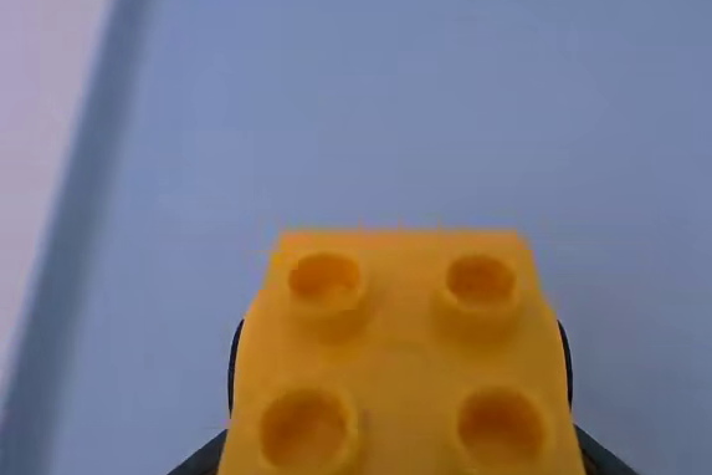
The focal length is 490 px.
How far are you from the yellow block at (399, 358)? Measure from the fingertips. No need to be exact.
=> ~3 cm.
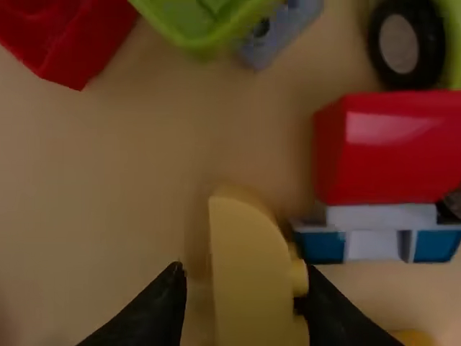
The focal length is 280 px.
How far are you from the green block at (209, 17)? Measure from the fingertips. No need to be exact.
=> ~8 cm.
